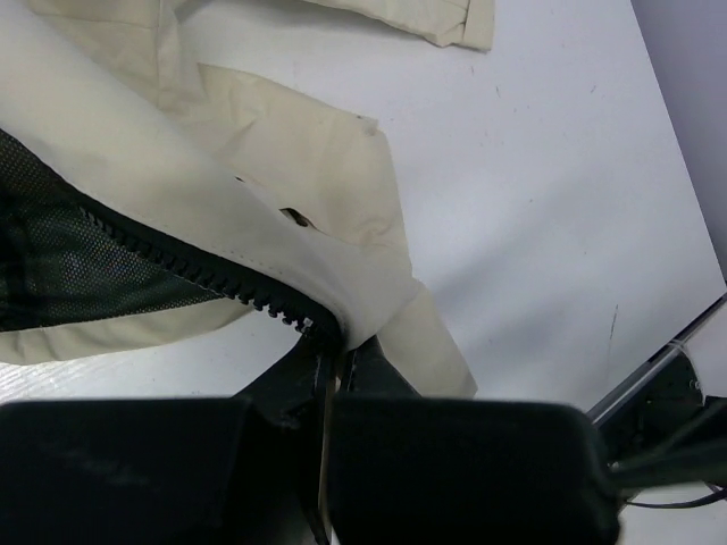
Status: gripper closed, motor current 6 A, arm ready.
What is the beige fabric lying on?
The beige fabric is lying on a white surface.
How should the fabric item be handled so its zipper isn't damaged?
Lift gently, without yanking the zipper.
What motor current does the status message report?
The status message reports a motor current of 6 A.
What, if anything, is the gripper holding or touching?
The gripper is pinching the edge of a beige fabric item.
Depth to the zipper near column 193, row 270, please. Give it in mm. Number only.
108
